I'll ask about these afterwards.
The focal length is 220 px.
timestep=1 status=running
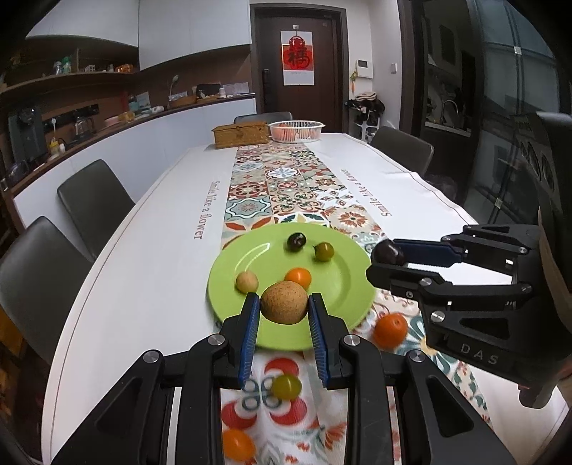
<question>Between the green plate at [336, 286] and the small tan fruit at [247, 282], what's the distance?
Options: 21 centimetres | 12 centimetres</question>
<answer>12 centimetres</answer>
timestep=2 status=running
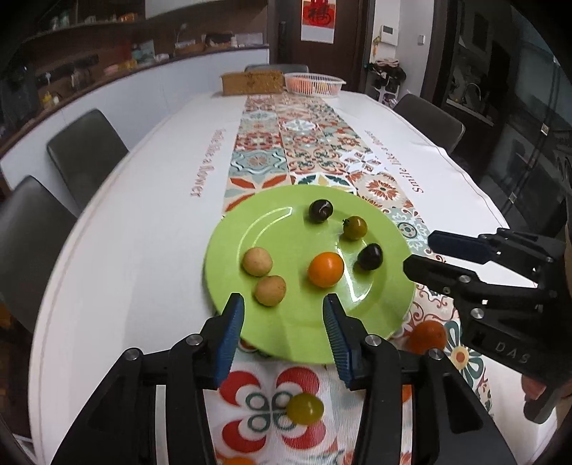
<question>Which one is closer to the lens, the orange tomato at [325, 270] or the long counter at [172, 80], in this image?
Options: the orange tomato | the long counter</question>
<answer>the orange tomato</answer>
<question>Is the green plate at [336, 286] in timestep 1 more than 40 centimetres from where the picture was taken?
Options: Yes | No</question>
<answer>No</answer>
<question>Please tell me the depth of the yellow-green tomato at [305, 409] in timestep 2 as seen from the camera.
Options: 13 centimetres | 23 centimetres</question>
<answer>13 centimetres</answer>
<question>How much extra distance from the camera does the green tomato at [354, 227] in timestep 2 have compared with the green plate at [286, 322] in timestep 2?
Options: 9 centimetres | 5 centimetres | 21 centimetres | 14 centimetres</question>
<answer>5 centimetres</answer>
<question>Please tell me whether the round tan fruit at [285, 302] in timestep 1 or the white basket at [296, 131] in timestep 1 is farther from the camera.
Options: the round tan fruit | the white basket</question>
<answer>the white basket</answer>
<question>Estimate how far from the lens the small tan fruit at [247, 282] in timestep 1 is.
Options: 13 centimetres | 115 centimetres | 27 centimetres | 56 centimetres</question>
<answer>27 centimetres</answer>
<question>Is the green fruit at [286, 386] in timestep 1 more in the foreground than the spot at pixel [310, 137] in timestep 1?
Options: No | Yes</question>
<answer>Yes</answer>
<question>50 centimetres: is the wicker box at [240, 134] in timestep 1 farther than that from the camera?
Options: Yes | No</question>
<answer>Yes</answer>
